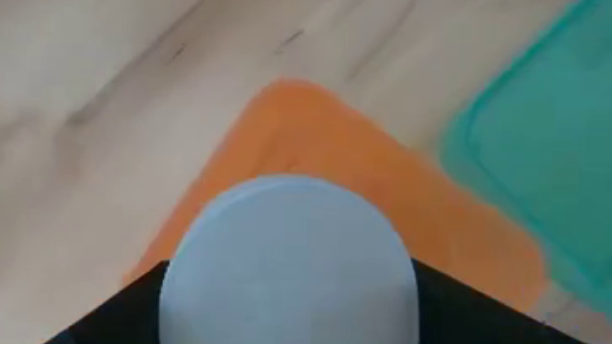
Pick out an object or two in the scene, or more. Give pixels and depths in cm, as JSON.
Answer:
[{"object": "white cap", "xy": [290, 301], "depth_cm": 8.7}]

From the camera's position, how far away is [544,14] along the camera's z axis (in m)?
0.28

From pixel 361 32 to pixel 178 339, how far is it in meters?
0.22

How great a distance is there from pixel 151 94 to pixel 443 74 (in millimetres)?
145

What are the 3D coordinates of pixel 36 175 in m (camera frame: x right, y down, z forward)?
(-0.140, 0.002, 0.265)

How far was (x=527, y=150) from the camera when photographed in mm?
277

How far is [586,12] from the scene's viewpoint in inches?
11.05

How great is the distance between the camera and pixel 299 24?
274mm

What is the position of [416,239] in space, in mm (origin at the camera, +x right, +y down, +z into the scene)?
(53, 33, 273)

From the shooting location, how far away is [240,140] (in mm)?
270

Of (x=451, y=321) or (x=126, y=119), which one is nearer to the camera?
(x=451, y=321)

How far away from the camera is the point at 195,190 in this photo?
267mm

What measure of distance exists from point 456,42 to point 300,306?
22.1cm

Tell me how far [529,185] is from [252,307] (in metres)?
0.22

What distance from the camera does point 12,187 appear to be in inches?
10.41

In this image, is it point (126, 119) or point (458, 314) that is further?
point (126, 119)

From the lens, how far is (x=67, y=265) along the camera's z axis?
26.5 cm
